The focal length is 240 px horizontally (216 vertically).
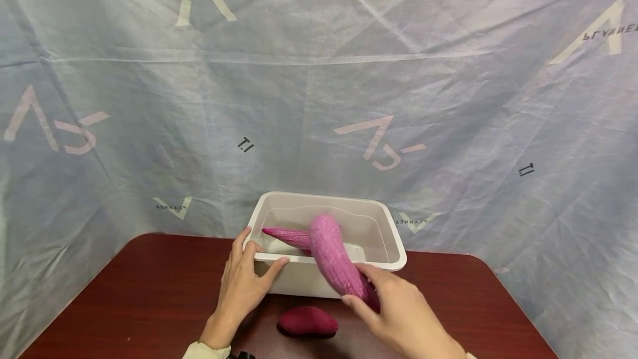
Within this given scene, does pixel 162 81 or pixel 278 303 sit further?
pixel 278 303

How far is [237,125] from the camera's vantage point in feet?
1.617

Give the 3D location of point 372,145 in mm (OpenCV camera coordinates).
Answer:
(113, -77, 487)

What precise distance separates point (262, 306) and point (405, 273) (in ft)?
1.237

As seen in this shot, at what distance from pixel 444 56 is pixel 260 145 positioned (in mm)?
381

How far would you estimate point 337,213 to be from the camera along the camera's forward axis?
2.126 feet

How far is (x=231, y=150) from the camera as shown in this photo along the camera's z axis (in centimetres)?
51.4

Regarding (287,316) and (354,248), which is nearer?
(287,316)

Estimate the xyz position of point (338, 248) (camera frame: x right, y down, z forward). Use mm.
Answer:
(31, 114, 349)

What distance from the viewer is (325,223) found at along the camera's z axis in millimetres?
367

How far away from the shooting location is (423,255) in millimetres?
716

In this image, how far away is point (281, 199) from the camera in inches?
24.03

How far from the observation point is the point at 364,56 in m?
0.377

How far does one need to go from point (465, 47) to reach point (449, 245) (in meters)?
0.572

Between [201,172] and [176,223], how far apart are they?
0.216m

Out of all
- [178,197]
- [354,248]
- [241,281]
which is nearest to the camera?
[241,281]

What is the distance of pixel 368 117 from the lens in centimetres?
45.3

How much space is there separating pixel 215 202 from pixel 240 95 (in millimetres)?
303

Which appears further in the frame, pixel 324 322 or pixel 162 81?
pixel 324 322

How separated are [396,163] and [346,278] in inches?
12.02

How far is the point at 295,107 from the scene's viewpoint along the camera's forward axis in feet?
1.437

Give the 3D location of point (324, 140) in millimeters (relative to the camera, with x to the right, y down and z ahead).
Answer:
(13, -90, 488)

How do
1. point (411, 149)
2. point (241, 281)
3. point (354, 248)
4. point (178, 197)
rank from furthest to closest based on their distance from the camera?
point (354, 248) > point (178, 197) > point (411, 149) > point (241, 281)
